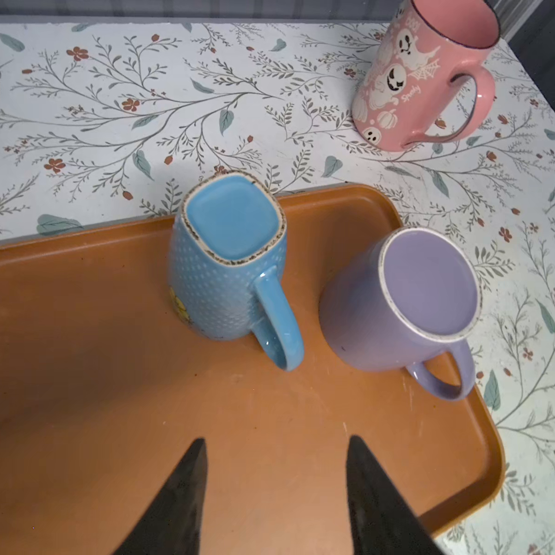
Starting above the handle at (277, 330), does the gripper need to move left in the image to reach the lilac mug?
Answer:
no
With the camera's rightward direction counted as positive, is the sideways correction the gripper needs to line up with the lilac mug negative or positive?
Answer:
positive
